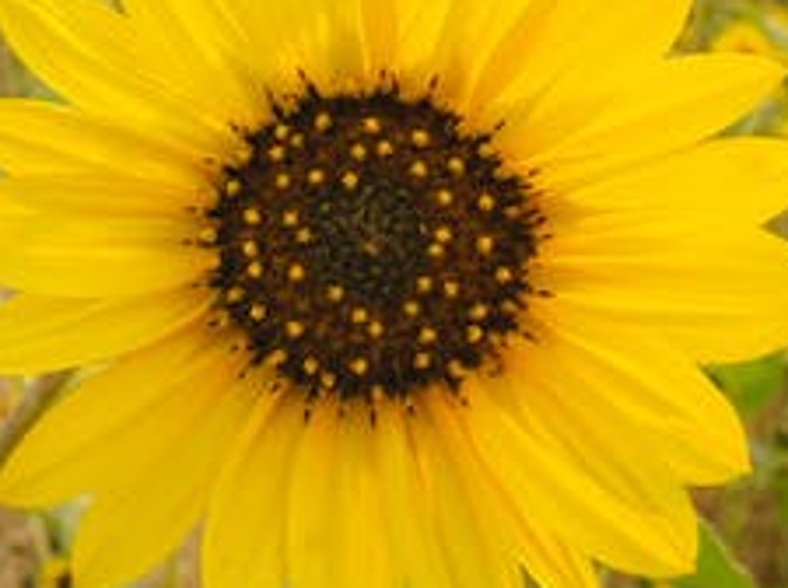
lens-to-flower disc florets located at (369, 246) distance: 9 inches.
